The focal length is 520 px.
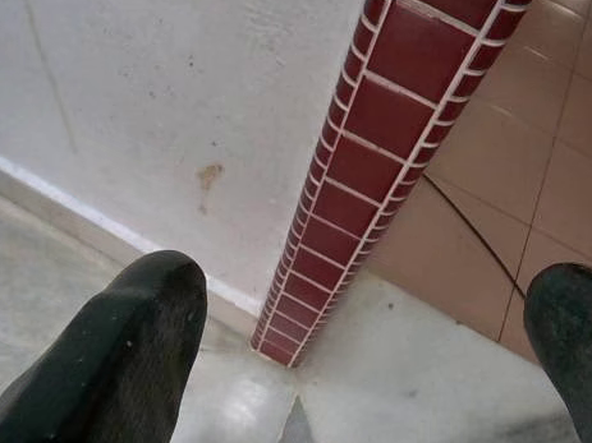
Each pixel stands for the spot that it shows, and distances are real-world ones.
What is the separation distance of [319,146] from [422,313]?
1.786 ft

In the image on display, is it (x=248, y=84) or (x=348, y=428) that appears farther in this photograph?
(x=348, y=428)

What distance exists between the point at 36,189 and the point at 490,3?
2.243ft

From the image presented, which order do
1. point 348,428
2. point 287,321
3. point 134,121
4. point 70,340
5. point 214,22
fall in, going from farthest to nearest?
point 348,428 → point 287,321 → point 134,121 → point 214,22 → point 70,340

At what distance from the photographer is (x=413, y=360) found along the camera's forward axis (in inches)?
31.36

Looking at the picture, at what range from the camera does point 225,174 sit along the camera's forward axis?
1.658 ft

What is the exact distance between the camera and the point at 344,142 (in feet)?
1.162

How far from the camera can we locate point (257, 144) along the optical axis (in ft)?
1.472

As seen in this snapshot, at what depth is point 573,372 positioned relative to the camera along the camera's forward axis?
0.269 feet

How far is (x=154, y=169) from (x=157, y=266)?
49.6cm

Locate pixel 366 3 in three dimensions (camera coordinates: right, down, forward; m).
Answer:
(0.037, -0.116, 0.277)

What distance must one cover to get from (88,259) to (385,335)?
1.518ft

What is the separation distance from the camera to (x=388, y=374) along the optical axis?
2.544 ft

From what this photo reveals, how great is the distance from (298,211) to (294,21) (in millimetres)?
165

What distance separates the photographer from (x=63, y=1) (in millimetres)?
446

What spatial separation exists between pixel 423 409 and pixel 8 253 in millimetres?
649

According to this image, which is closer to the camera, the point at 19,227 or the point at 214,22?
the point at 214,22

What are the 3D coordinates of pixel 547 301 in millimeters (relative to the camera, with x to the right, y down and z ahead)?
(46, 15, 92)

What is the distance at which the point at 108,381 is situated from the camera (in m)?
0.062

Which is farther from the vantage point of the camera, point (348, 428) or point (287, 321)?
point (348, 428)

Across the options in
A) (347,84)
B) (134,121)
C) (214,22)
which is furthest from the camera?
(134,121)

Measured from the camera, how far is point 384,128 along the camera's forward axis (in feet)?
1.076

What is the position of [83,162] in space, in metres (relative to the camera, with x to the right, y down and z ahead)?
(-0.255, -0.070, 0.647)
